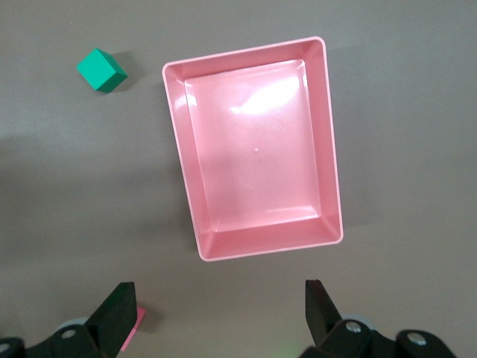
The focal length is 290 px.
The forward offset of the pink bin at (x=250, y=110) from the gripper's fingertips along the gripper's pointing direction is 15.1 inches.
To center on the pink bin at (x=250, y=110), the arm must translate right.
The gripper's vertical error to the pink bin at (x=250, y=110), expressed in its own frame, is 5.7 inches up.
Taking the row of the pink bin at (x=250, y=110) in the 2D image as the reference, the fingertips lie below it.
